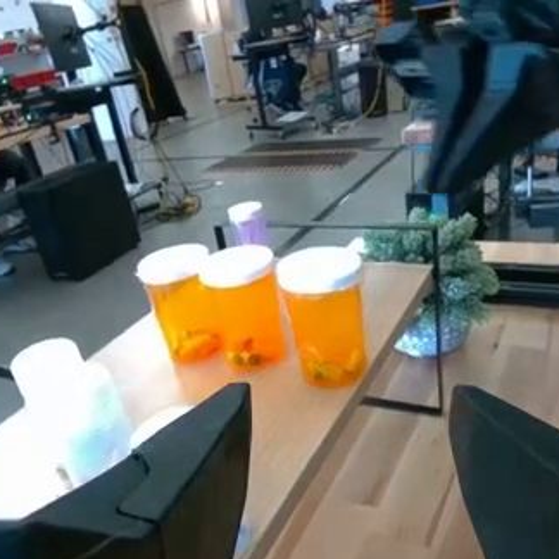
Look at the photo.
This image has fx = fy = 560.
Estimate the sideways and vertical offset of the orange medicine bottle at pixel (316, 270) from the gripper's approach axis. left 0.3 inches / down 0.9 inches
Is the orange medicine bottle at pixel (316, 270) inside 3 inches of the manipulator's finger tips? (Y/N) N
